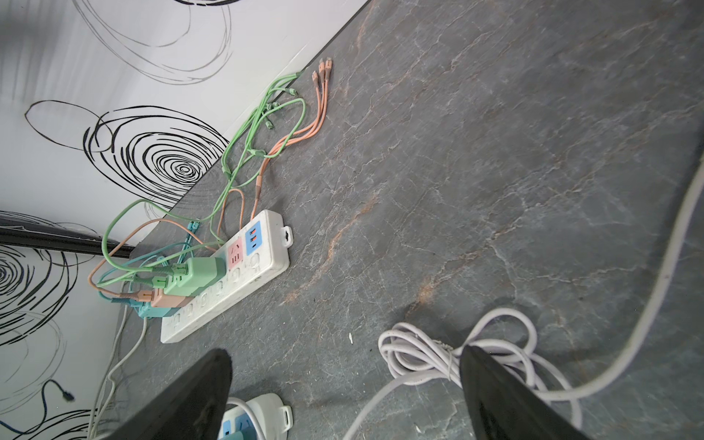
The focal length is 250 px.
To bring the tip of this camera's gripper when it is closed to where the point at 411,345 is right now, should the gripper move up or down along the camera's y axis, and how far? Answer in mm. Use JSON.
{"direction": "down", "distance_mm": 37}

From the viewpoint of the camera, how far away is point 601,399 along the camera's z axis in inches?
5.38

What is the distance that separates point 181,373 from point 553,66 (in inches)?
23.70

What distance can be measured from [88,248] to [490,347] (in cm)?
103.6

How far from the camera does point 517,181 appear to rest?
18.6 cm

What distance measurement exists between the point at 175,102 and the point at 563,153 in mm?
580

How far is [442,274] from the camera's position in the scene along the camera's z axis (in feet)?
0.67

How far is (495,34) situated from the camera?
0.733ft

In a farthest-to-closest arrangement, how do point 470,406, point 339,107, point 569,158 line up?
point 339,107, point 569,158, point 470,406

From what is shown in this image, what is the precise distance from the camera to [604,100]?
16.6 cm

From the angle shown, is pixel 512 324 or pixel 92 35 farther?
pixel 92 35

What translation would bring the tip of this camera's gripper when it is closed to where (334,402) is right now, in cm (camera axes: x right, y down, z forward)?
(-1.0, 11.1, 13.7)

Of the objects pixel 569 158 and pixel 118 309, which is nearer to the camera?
pixel 569 158

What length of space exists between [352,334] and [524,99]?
24.0 centimetres

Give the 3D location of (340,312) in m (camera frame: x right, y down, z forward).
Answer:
(-0.004, 0.089, 0.252)

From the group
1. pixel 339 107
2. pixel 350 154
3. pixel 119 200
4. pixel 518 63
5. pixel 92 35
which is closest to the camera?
pixel 518 63

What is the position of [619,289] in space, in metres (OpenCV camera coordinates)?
(0.159, 0.038, 0.142)

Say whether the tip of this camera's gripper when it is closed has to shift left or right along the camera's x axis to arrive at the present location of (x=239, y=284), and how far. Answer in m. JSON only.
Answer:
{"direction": "left", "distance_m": 0.137}

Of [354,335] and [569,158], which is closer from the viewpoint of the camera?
[569,158]

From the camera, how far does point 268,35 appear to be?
1.300ft

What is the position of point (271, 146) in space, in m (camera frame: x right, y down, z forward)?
(-0.123, -0.112, 0.412)

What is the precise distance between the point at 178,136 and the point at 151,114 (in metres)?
0.06

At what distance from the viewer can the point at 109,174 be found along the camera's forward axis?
579 millimetres

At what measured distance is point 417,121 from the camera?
251mm

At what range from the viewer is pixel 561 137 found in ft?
0.58

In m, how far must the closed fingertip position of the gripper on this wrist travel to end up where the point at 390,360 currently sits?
0.12

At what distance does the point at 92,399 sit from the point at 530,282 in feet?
3.24
